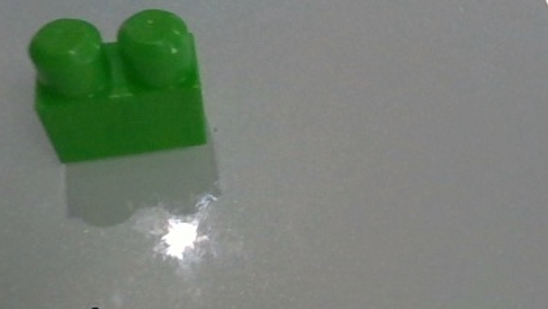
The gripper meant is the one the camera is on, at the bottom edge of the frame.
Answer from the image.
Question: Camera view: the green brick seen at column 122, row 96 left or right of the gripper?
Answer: left

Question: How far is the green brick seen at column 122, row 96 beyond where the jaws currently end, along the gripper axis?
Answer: 145 mm

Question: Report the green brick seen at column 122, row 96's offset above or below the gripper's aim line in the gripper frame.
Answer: down by 25 mm

